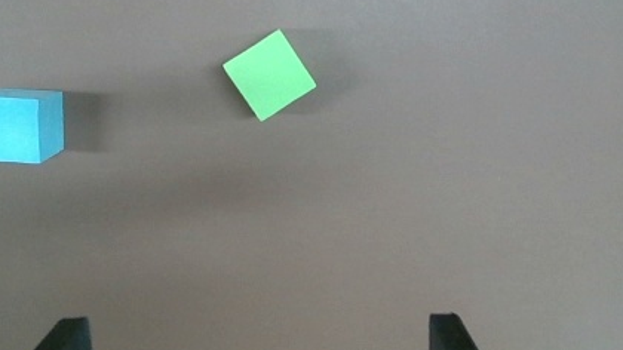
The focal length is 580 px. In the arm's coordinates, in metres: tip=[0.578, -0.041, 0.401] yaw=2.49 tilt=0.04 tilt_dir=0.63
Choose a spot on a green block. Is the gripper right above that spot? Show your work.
Green block: pixel (269, 73)
Spot straight below the gripper: (289, 111)
Error right in the image ≈ -0.016 m
Error up in the image ≈ 0.042 m
Image right, in the arm's axes = (cos(yaw), sin(yaw)) = (cos(2.49), sin(2.49)) = (-0.795, 0.606)
Image up, in the arm's axes = (-sin(yaw), cos(yaw)) = (-0.606, -0.795)
Move = error right × image right + error up × image up = -0.016 × (-0.795, 0.606) + 0.042 × (-0.606, -0.795) = (-0.013, -0.043) m
Goal = tip + move = (0.578, -0.041) + (-0.013, -0.043) = (0.565, -0.084) m
Length of the move = √((-0.013)² + (-0.043)²) = 0.045 m
Lined up (within 0.02 m)? 0.045 ≥ 0.02, so no
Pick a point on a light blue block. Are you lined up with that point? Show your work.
Light blue block: pixel (15, 126)
Spot straight below the gripper: (289, 111)
Error right in the image ≈ -0.241 m
Error up in the image ≈ -0.003 m
Image right, in the arm's axes = (cos(yaw), sin(yaw)) = (cos(2.49), sin(2.49)) = (-0.795, 0.606)
Image up, in the arm's axes = (-sin(yaw), cos(yaw)) = (-0.606, -0.795)
Move = error right × image right + error up × image up = -0.241 × (-0.795, 0.606) + (-0.003) × (-0.606, -0.795) = (0.193, -0.144) m
Goal = tip + move = (0.578, -0.041) + (0.193, -0.144) = (0.771, -0.185) m
Length of the move = √(0.193² + (-0.144)²) = 0.241 m
Lined up (within 0.02 m)? 0.241 ≥ 0.02, so no
